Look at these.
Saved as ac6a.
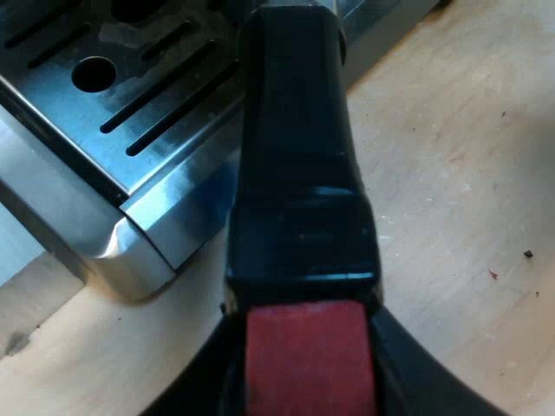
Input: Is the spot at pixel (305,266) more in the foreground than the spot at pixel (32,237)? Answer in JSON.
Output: {"estimate": true}
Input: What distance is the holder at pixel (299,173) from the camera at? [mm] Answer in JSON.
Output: {"estimate_mm": 96}
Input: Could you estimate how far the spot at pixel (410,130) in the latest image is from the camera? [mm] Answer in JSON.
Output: {"estimate_mm": 299}
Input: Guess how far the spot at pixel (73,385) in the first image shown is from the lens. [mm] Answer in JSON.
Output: {"estimate_mm": 237}
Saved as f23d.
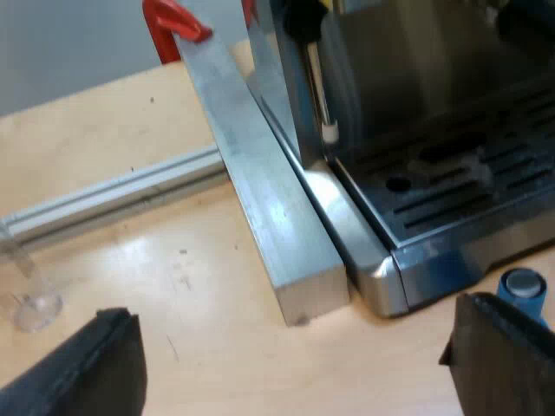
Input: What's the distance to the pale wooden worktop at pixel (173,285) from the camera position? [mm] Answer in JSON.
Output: {"estimate_mm": 444}
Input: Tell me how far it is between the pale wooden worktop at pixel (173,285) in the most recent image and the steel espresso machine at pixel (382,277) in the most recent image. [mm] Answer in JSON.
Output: {"estimate_mm": 186}
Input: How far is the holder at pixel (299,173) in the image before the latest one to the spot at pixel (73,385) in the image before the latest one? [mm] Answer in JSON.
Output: {"estimate_mm": 190}
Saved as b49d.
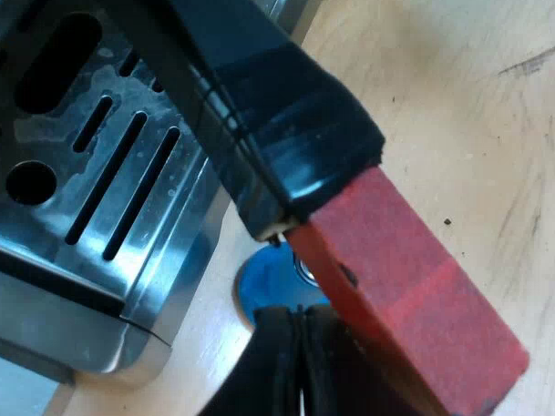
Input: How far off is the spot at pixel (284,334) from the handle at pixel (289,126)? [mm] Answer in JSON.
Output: {"estimate_mm": 37}
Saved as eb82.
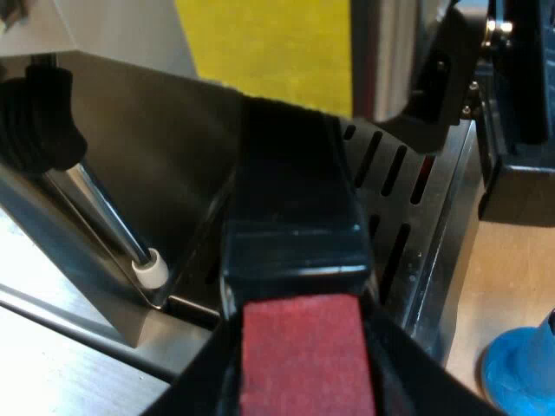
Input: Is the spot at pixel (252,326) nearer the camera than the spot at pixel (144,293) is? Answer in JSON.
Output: {"estimate": true}
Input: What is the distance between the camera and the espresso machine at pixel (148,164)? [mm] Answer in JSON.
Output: {"estimate_mm": 218}
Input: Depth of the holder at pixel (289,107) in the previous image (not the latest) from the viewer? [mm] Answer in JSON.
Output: {"estimate_mm": 102}
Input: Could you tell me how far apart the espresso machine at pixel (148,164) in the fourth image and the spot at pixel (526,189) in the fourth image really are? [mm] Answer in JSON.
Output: {"estimate_mm": 155}
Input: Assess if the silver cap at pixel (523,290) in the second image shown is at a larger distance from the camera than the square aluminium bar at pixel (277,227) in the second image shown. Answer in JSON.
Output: {"estimate": false}
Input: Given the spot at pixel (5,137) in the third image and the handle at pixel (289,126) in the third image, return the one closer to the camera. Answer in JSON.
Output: {"estimate": "handle at pixel (289,126) in the third image"}
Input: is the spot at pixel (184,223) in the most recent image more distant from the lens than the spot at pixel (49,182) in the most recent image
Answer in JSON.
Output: {"estimate": true}
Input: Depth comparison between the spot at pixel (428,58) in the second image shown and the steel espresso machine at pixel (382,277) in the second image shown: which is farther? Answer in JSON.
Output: {"estimate": "spot at pixel (428,58) in the second image shown"}
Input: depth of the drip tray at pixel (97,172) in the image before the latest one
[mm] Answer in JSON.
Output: {"estimate_mm": 234}
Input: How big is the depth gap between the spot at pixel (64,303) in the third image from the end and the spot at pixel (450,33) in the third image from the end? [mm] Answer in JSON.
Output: {"estimate_mm": 61}
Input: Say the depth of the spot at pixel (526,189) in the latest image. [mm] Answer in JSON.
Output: {"estimate_mm": 105}
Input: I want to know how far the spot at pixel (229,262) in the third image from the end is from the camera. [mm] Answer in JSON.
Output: {"estimate_mm": 451}
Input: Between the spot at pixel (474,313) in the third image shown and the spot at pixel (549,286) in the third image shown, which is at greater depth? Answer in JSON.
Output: {"estimate": "spot at pixel (549,286) in the third image shown"}
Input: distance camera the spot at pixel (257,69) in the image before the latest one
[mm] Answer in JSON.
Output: {"estimate_mm": 104}
